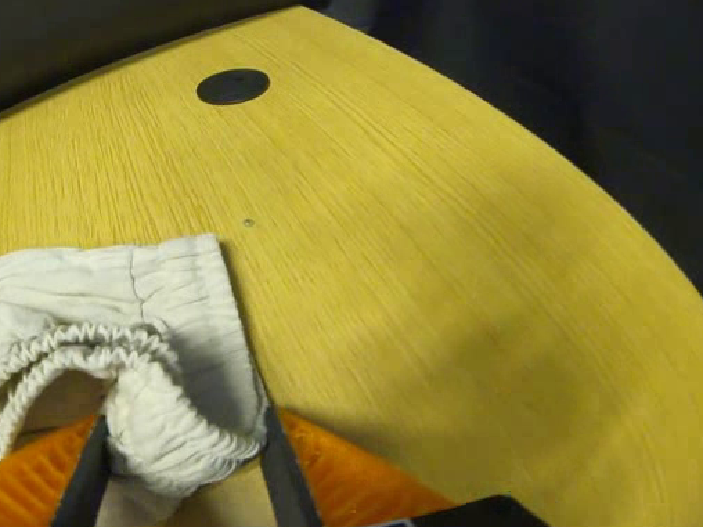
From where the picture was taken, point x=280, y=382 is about 15.7 cm away.
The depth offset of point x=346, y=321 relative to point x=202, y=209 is -4.0 cm.
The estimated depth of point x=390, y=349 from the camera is 16.6 cm.
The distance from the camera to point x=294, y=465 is 10.9 cm.
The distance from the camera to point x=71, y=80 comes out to 31.8 cm.
